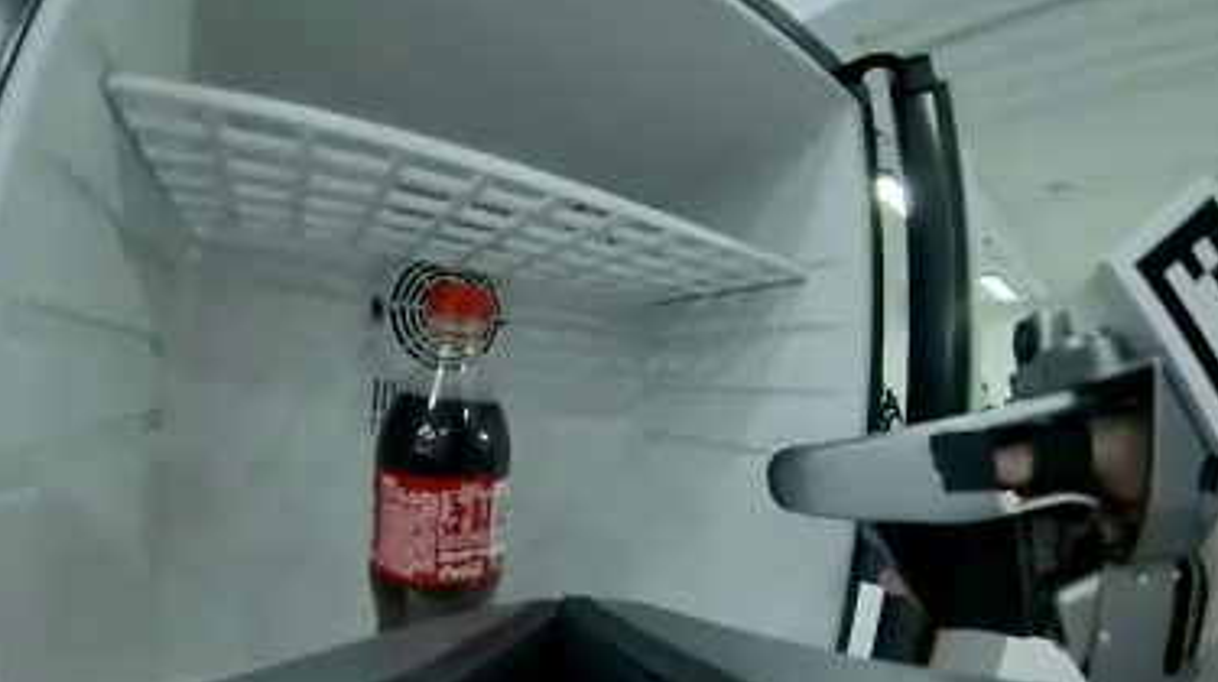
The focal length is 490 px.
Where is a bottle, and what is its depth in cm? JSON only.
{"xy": [440, 485], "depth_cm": 19.4}
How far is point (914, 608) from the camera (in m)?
0.23
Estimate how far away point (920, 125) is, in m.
0.24
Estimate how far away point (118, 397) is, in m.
0.17
